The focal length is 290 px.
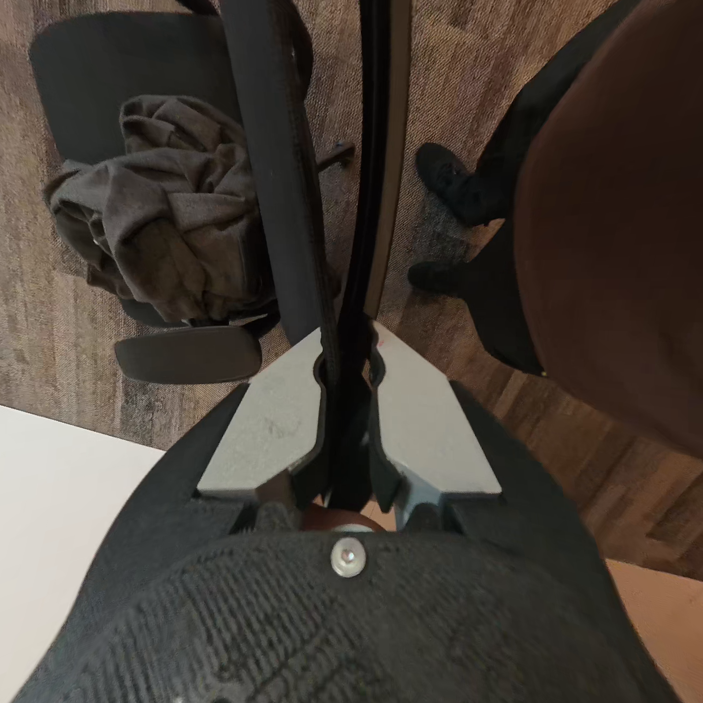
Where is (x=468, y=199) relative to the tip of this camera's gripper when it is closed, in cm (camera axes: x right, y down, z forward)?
(32.1, -40.0, 65.5)

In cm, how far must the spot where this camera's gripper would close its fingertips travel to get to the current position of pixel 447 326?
103.0

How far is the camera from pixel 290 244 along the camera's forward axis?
0.481 ft

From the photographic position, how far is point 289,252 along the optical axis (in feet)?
0.504

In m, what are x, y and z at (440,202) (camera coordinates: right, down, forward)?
(0.291, -0.488, 0.967)

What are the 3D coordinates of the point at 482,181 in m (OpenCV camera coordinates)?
(0.308, -0.399, 0.692)

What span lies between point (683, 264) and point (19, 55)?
5.073 feet

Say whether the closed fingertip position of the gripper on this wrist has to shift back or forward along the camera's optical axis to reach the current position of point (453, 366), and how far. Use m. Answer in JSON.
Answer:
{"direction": "forward", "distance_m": 1.016}

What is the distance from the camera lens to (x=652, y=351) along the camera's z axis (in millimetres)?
176

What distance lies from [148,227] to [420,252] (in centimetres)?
83.0

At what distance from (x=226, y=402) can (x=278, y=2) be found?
0.401 feet

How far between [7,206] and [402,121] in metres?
1.529

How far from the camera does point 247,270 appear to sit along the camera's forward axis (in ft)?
1.534

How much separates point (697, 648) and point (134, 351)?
3236mm

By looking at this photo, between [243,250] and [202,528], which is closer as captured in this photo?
[202,528]

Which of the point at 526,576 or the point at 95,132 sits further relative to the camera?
the point at 95,132

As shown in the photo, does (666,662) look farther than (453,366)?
Yes

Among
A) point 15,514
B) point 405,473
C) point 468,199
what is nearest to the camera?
point 405,473

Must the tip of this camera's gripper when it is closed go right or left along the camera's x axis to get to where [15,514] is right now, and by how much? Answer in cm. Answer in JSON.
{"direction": "left", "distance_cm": 107.5}

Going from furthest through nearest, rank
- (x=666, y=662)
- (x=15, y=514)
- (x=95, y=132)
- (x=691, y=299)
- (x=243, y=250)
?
(x=666, y=662)
(x=15, y=514)
(x=95, y=132)
(x=243, y=250)
(x=691, y=299)

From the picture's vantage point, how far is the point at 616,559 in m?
1.509

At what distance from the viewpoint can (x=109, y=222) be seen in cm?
36.7

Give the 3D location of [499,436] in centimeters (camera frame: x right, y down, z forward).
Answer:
(3.8, 2.2, 7.6)

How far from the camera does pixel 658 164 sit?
0.503 ft

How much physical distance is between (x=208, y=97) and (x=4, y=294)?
124.6 cm

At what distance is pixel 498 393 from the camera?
1205mm

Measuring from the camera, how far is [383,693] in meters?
0.037
